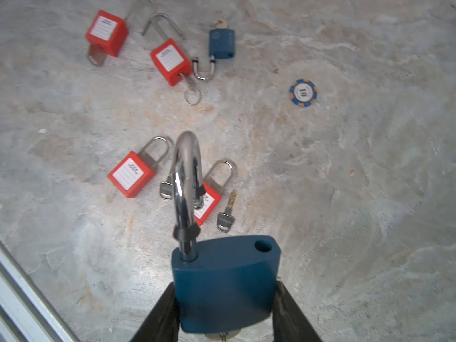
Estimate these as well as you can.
> Is the blue chip small enough across to fit a 7 centimetres opening?
A: Yes
B: No
A
> Find the real distance, not the image one, between the blue chip @ (303, 90) and the key @ (225, 219).
A: 21.0 centimetres
B: 11.4 centimetres
A
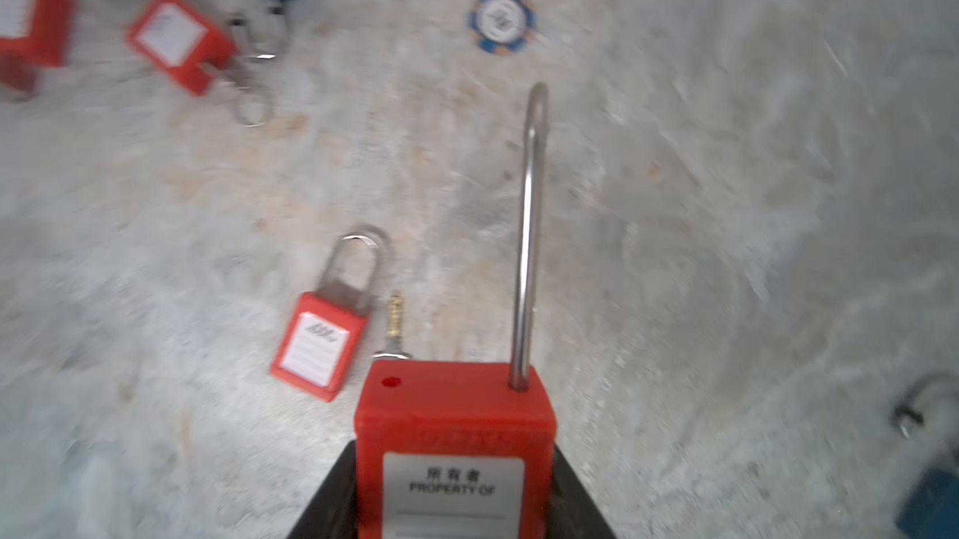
> Is the red padlock @ (328, 322) small enough across to fit a 2 centimetres opening?
A: No
B: Yes
A
> Find the real distance, not the image one, between the red padlock @ (328, 322) and the blue poker chip @ (502, 15).
A: 20.2 centimetres
B: 42.6 centimetres
A
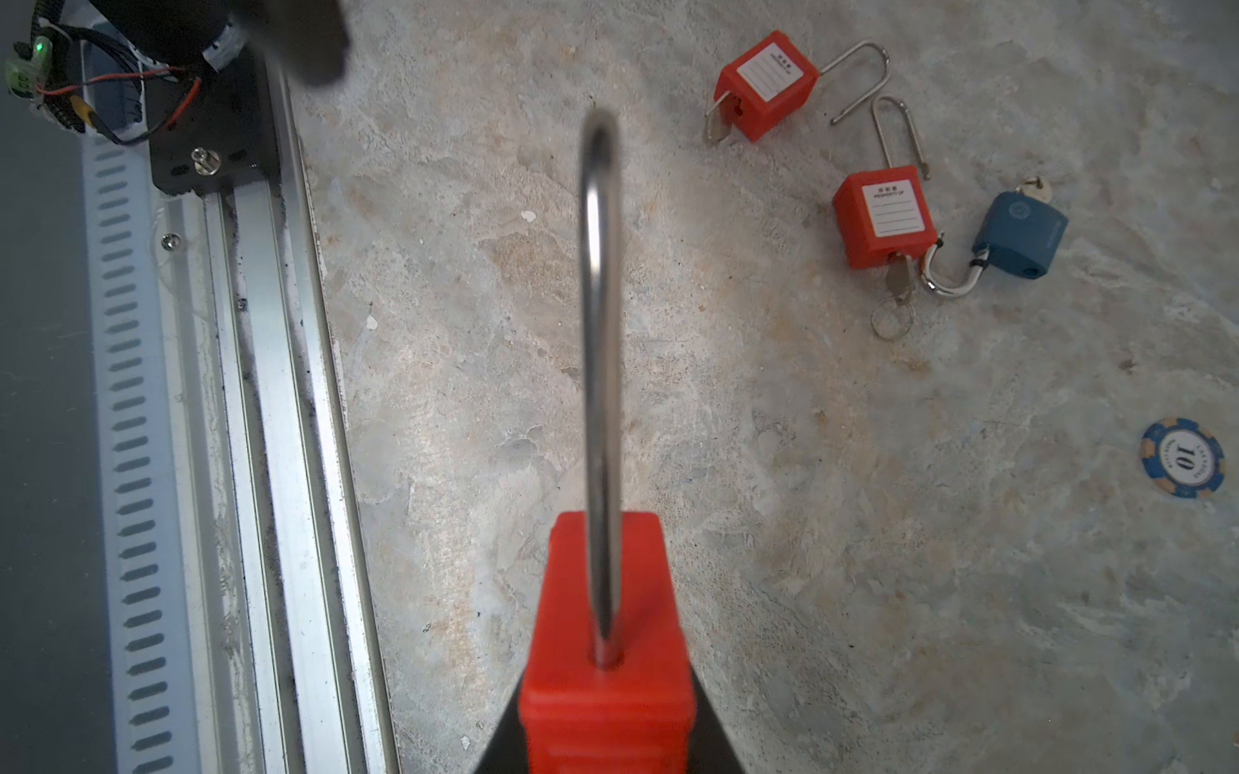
> Find the real distance, not the image one, between the red padlock @ (888, 229) and the blue padlock @ (1017, 240).
A: 11.3 centimetres
B: 3.3 centimetres
C: 7.5 centimetres
D: 5.0 centimetres
C
